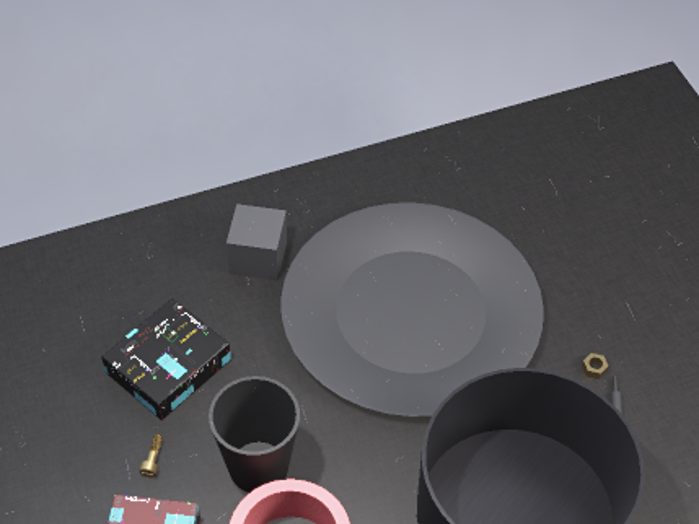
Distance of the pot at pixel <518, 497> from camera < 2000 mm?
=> Yes
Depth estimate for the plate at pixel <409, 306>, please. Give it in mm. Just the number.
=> 1148
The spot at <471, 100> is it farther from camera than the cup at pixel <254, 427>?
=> Yes
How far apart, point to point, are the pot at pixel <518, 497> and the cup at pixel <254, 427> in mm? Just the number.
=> 229
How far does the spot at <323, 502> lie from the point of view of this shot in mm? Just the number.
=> 977
